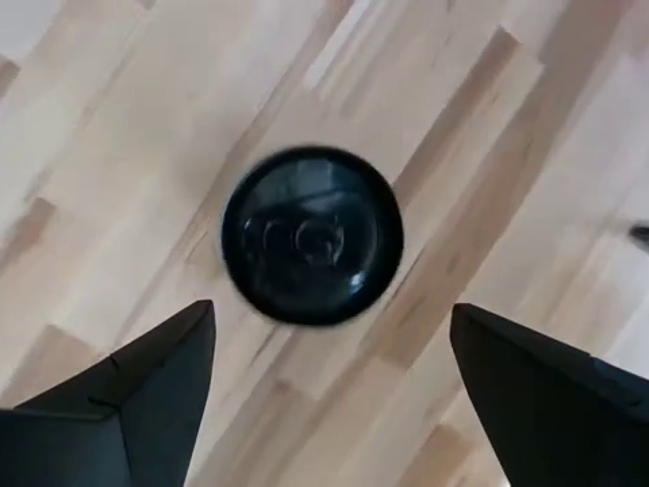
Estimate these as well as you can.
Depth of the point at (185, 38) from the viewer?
Its depth is about 25.6 cm.
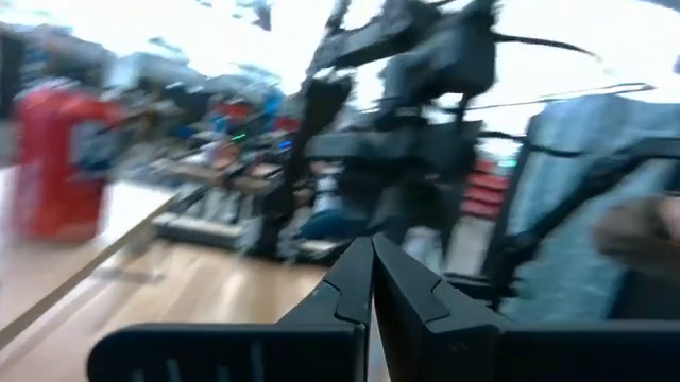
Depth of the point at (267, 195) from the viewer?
Its depth is about 73.6 cm.
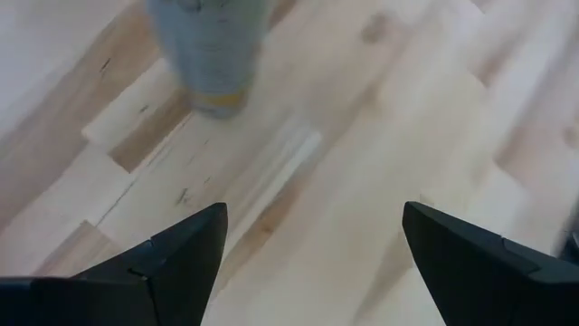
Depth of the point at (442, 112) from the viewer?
Its depth is about 26.1 cm.
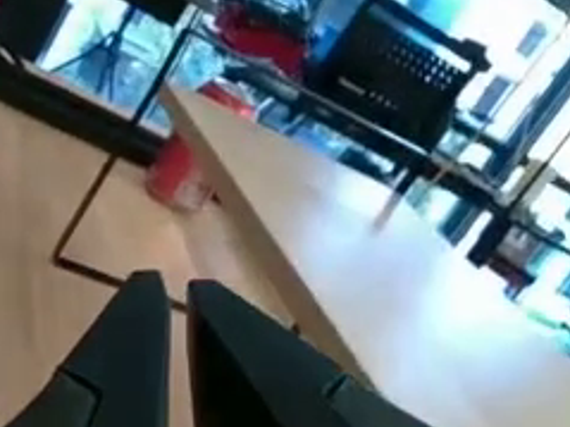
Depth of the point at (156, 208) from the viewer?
Its depth is about 70.3 cm.
